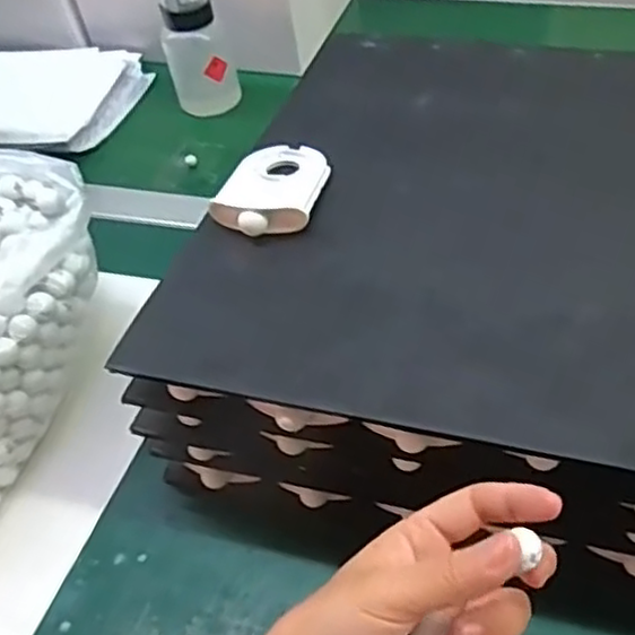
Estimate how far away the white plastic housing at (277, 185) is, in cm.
45.1
